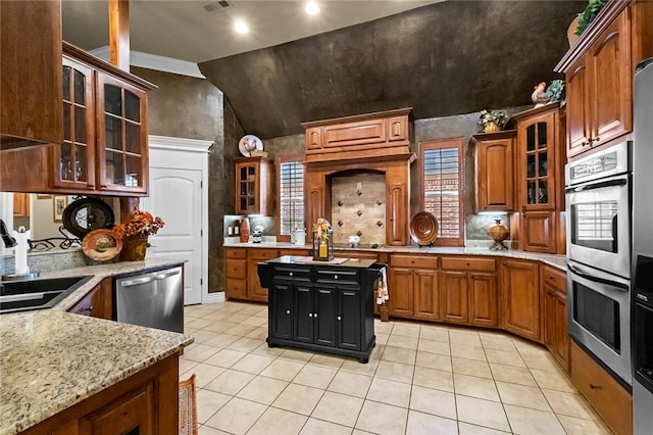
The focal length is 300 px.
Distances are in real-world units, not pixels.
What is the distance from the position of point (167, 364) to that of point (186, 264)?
396 centimetres

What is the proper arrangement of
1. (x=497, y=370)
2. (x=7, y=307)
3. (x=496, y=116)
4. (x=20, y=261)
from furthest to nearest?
(x=496, y=116)
(x=497, y=370)
(x=20, y=261)
(x=7, y=307)

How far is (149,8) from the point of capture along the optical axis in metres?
3.36

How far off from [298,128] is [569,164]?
3.90 m

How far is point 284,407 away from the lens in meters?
2.17

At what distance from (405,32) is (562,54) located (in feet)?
5.97

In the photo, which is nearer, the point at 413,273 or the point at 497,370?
the point at 497,370

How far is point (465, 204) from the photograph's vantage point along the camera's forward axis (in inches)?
168

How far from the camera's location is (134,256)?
3.16 m

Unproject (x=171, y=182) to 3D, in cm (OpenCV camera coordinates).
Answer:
(-236, -54, 460)

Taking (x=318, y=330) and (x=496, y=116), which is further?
(x=496, y=116)

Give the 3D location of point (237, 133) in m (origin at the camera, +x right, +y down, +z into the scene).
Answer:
(-1.58, -1.49, 5.35)

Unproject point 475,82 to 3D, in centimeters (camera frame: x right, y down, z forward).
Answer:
(197, -178, 397)

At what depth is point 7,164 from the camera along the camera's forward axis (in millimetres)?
2461

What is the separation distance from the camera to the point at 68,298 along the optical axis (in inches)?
70.1

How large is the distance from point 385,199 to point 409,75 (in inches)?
68.4

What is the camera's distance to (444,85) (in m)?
4.09

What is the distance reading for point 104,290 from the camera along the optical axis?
2436 mm

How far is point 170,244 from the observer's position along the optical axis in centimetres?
457

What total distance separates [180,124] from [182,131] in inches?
4.3

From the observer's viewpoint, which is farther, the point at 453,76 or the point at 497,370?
the point at 453,76

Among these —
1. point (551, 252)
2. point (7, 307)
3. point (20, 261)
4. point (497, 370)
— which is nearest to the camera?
point (7, 307)

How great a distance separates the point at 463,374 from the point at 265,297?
3.05m
